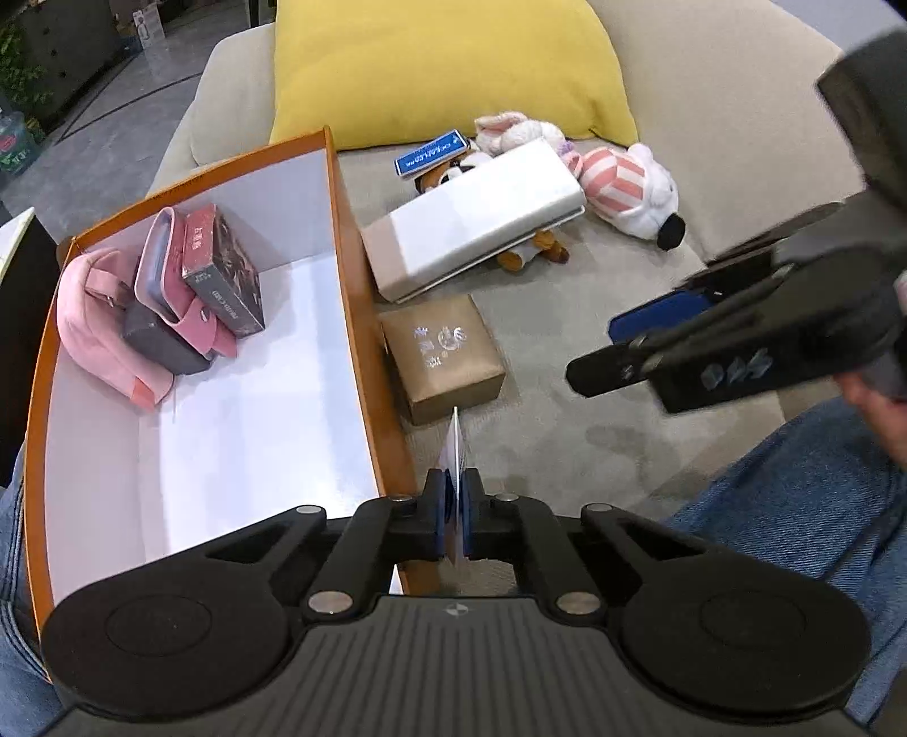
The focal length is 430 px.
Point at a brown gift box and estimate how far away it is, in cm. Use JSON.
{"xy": [443, 358], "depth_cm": 24.7}
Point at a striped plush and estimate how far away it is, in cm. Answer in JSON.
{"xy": [630, 193], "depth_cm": 30.8}
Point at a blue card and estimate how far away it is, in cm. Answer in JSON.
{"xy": [431, 155], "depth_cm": 30.7}
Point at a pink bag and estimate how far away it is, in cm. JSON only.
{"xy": [94, 323], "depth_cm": 18.8}
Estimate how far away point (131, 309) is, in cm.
21.8
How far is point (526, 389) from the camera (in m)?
0.296
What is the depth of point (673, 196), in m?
0.325
